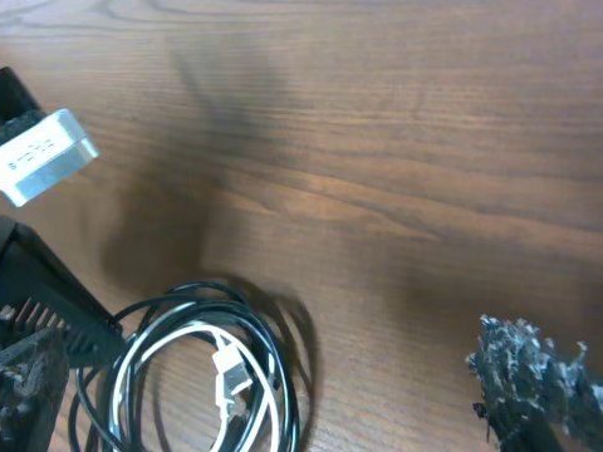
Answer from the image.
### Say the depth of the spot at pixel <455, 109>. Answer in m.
Roughly 0.267 m.

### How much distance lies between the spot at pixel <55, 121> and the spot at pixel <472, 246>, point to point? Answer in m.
Roughly 0.208 m.

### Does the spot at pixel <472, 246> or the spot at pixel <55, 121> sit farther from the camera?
The spot at pixel <472, 246>.

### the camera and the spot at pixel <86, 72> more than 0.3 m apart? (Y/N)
Y.

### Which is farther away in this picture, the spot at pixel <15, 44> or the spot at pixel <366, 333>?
The spot at pixel <15, 44>.

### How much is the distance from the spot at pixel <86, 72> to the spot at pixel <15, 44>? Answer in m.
Roughly 0.199 m.

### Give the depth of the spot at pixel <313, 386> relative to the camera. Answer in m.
Roughly 0.216 m.

